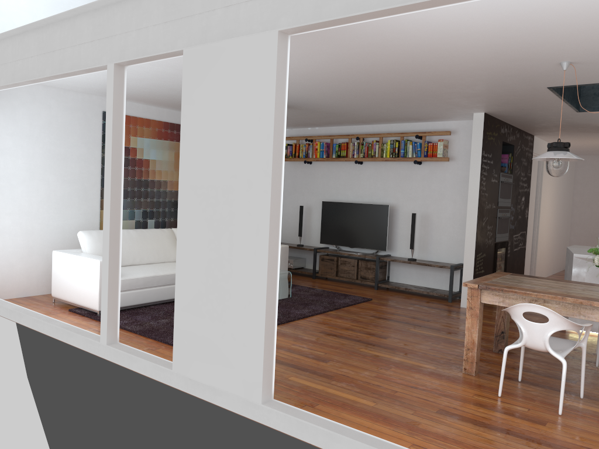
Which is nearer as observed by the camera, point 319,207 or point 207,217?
point 207,217

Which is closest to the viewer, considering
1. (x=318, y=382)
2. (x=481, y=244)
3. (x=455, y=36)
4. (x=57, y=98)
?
(x=455, y=36)

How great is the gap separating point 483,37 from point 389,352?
2.69 metres

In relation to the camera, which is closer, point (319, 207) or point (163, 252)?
point (163, 252)

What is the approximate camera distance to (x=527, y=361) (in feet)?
14.9

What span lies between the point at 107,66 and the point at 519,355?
14.0 feet

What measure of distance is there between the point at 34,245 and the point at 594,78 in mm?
6162

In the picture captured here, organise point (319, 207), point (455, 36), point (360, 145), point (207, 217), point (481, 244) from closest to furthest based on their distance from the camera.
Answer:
point (207, 217), point (455, 36), point (481, 244), point (360, 145), point (319, 207)

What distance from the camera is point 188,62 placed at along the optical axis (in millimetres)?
3280

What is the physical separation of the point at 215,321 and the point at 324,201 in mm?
5485

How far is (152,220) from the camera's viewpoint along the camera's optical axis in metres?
7.47

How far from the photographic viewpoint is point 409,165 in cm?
776

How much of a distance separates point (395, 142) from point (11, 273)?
536 centimetres

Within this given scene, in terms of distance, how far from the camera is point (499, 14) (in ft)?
10.2

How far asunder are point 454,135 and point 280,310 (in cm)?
357

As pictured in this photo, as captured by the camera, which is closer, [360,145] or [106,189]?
[106,189]

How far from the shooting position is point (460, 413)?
3377 mm

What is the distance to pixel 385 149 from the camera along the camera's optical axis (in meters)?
7.83

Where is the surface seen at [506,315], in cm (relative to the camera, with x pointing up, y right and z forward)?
(-83, 189, 472)

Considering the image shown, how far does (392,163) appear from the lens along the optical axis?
794 centimetres

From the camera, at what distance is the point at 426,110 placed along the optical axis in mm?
6568

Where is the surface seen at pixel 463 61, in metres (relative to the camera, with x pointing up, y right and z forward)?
(1.32, 1.33, 4.20)

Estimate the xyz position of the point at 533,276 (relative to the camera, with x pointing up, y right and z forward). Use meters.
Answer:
(-0.47, 2.09, 4.64)
